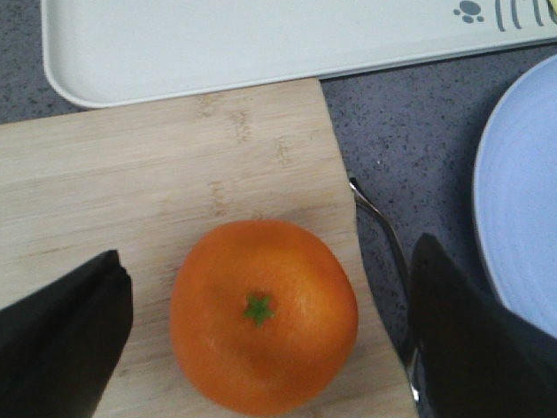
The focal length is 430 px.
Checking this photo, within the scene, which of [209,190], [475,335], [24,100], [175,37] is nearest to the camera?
[475,335]

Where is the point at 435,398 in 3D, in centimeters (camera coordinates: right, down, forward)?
(3.3, 4.0, 9.5)

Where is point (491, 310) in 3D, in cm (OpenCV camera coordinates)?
(3.8, 1.8, 7.9)

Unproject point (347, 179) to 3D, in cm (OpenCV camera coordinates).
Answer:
(3.7, -1.6, 23.4)

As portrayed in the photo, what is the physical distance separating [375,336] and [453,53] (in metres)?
0.183

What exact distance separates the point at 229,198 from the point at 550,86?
205mm

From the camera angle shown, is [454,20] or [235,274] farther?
[454,20]

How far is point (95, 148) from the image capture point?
229 mm

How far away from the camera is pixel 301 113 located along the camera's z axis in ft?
0.799

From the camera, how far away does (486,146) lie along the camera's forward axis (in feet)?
0.765

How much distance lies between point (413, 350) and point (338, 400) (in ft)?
0.145

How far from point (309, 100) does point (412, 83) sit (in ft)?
0.247

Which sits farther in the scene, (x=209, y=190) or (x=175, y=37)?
(x=175, y=37)

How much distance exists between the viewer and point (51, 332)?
76 mm

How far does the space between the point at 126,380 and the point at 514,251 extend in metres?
0.206

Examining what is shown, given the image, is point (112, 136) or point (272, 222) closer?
point (272, 222)

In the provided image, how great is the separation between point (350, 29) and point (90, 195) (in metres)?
0.189

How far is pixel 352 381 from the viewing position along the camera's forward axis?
0.204m

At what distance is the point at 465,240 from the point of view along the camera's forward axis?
245 mm

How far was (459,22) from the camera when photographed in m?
0.288

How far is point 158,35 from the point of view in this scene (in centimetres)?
27.0

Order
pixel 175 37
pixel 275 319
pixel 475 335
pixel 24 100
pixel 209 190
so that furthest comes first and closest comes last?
pixel 175 37 → pixel 24 100 → pixel 209 190 → pixel 275 319 → pixel 475 335

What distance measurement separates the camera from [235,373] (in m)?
0.154
